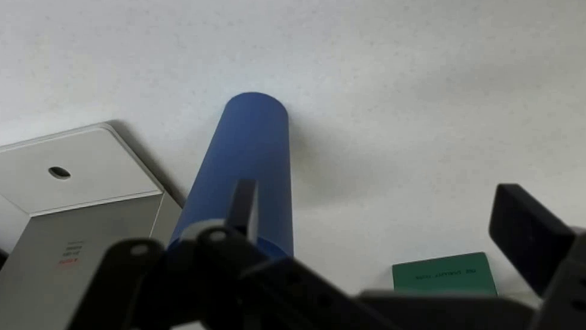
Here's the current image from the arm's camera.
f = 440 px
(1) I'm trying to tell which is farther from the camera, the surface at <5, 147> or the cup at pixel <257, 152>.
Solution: The surface at <5, 147>
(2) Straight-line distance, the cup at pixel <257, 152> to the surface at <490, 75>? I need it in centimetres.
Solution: 19.7 cm
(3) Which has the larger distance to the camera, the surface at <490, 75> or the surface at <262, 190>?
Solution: The surface at <490, 75>
